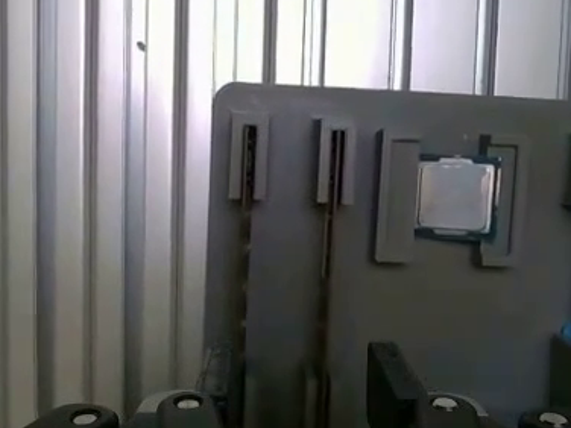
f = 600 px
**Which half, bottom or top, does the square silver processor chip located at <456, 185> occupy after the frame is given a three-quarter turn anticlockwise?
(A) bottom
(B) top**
(A) bottom

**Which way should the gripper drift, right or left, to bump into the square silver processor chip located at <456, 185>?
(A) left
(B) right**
(B) right

